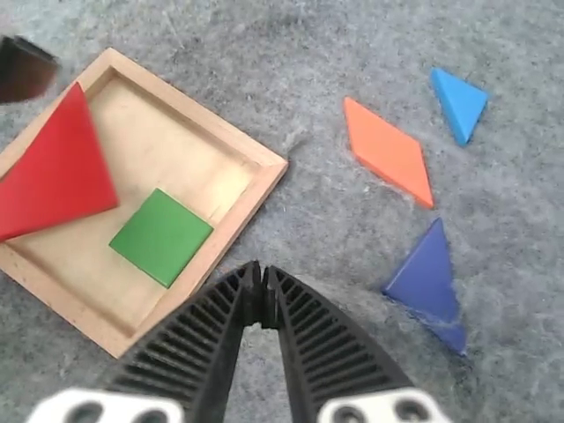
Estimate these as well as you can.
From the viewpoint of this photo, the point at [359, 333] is 9.6 cm away.
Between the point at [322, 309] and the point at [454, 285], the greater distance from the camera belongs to the point at [454, 285].
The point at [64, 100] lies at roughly 21.0 cm from the camera.
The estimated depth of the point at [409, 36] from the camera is 23.8 cm.
